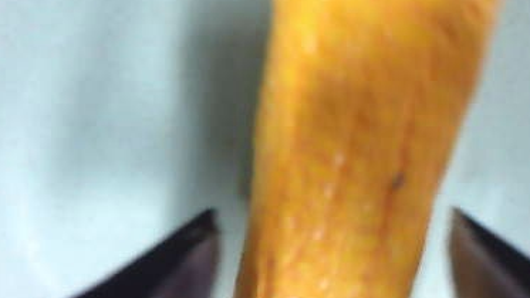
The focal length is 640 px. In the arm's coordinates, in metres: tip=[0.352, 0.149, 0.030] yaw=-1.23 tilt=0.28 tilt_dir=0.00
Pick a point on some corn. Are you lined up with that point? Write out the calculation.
Corn: at (367, 162)
Where the gripper would land: (334, 225)
Offset right in the picture ≈ 0.003 m
Offset up in the picture ≈ 0.018 m
Picture right, in the arm's axes = (cos(yaw), sin(yaw)) = (cos(-1.23), sin(-1.23)) = (0.334, -0.942)
Picture up, in the arm's axes = (-sin(yaw), cos(yaw)) = (0.942, 0.334)
Move = offset right × picture right + offset up × picture up = 0.003 × (0.334, -0.942) + 0.018 × (0.942, 0.334) = (0.018, 0.003) m
Target = tip + move = (0.352, 0.149) + (0.018, 0.003) = (0.370, 0.152) m
Distance to move = √(0.018² + 0.003²) = 0.018 m
Lined up (within 0.02 m)? 0.018 < 0.02, so yes
